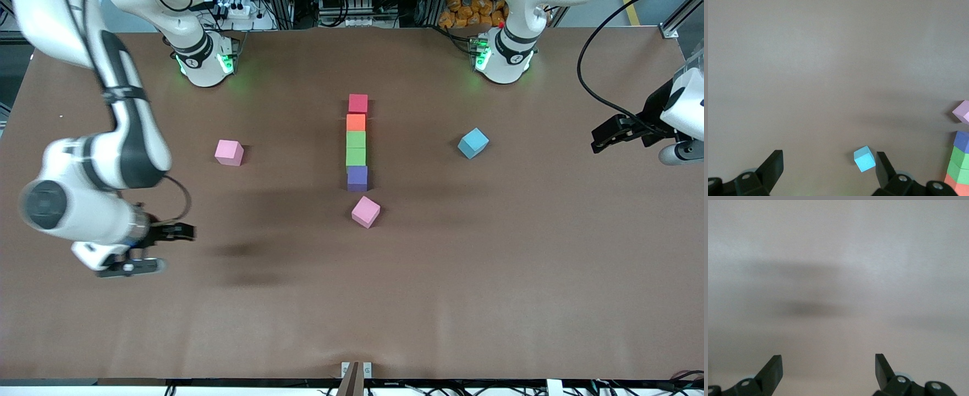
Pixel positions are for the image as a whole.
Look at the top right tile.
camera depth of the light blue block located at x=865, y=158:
57.5 cm
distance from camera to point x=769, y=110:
62.6 cm
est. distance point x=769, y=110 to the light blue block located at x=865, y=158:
41.3 cm
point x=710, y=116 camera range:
64.4 cm
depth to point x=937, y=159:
63.0 cm
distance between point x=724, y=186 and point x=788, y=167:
62.6 cm
